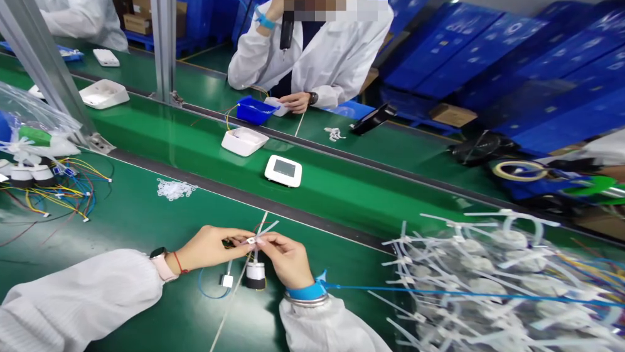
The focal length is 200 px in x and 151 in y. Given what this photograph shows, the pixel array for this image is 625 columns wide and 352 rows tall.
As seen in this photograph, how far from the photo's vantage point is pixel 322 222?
0.46 metres

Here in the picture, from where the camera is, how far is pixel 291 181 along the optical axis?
1.676 feet

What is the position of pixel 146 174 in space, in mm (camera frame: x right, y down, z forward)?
(-323, -13, 318)

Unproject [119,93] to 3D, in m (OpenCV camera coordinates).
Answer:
(-0.518, -0.336, 0.430)

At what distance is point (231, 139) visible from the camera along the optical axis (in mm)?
497

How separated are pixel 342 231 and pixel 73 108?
609 millimetres

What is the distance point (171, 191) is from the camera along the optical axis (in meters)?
0.32

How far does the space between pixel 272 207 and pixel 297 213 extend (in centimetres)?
5.7

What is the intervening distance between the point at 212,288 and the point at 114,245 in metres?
0.18

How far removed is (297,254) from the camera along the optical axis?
301mm

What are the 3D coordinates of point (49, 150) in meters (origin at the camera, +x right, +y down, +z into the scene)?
(-0.467, -0.078, 0.209)

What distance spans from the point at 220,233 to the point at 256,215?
0.442 ft

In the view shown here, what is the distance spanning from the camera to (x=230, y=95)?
0.80 metres

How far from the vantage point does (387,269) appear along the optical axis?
46.2cm

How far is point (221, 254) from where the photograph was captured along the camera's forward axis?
0.24 meters

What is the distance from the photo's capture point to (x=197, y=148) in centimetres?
51.4

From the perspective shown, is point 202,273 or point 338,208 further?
point 338,208

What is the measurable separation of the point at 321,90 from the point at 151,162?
0.73 m

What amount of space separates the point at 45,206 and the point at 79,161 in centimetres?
13.9

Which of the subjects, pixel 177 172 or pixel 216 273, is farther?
pixel 177 172
